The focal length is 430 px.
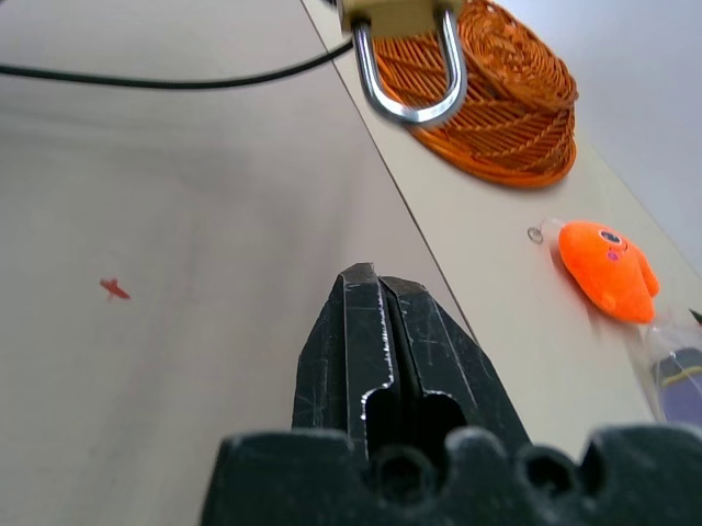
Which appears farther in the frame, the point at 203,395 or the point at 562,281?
the point at 562,281

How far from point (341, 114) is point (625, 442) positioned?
37.6 centimetres

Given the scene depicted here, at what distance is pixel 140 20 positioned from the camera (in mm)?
334

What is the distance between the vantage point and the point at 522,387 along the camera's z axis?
0.989 ft

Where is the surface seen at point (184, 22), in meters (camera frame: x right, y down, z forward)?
(-0.137, -0.199, 0.360)

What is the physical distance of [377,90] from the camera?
12.1cm

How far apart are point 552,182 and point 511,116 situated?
95mm

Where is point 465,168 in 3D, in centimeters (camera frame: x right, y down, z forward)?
(11.2, -8.8, 41.2)

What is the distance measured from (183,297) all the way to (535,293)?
28.3 cm

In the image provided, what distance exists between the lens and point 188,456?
18.6cm

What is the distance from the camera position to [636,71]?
568mm

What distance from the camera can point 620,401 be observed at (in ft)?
1.109

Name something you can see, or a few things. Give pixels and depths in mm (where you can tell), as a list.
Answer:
- orange toy [606, 267]: 362 mm
- wicker basket [500, 104]: 406 mm
- brass padlock [404, 45]

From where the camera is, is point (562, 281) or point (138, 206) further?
point (562, 281)

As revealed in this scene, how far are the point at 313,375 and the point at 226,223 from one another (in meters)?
0.214

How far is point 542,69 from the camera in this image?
1.559 ft

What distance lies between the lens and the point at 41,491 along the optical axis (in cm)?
15.8

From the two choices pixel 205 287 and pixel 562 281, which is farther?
pixel 562 281
